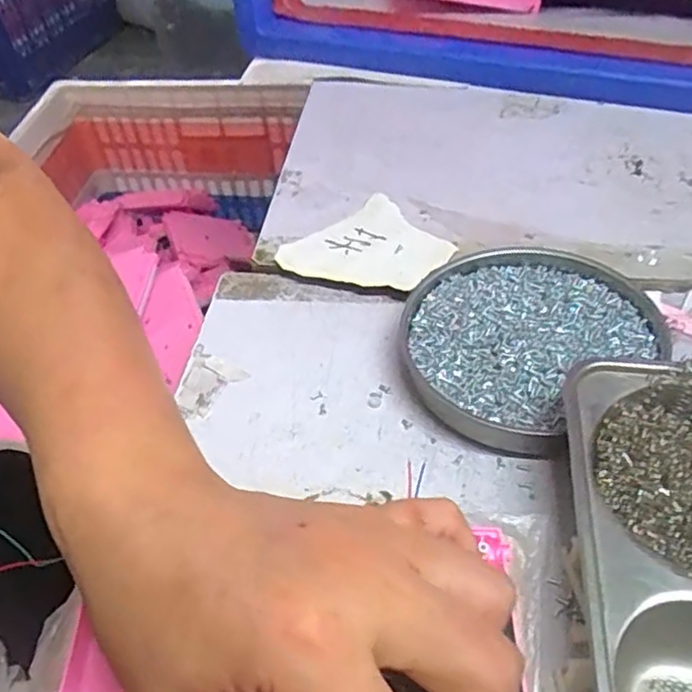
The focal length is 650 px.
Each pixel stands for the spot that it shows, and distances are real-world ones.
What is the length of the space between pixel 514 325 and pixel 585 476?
0.129 meters

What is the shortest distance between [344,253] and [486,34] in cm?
31.5

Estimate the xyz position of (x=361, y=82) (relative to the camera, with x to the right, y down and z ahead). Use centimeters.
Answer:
(1.2, -22.7, 61.0)

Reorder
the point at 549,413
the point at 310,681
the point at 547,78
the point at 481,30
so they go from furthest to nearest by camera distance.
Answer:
1. the point at 481,30
2. the point at 547,78
3. the point at 549,413
4. the point at 310,681

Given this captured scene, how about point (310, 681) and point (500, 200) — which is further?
point (500, 200)

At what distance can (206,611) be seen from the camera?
0.154 m

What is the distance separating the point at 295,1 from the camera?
674 mm

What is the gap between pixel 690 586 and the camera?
9.23 inches

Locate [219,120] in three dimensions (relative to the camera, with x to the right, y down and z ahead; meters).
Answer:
(-0.235, -0.403, 1.252)

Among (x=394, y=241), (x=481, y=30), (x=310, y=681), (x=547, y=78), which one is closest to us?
(x=310, y=681)

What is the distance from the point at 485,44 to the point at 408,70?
0.068 metres

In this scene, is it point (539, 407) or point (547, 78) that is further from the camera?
point (547, 78)

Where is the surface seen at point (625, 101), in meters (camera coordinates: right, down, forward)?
(0.222, -0.190, 0.557)

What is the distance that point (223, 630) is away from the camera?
15.0 cm

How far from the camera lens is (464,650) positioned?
6.08 inches

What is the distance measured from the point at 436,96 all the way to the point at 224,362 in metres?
0.335

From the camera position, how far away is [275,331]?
15.81 inches

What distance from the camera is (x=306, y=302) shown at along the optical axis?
1.373 feet

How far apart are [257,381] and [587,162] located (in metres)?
0.299

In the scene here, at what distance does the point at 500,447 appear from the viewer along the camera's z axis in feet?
1.076

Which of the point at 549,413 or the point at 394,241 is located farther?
the point at 394,241

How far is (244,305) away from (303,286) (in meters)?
0.040

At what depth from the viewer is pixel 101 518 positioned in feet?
0.608
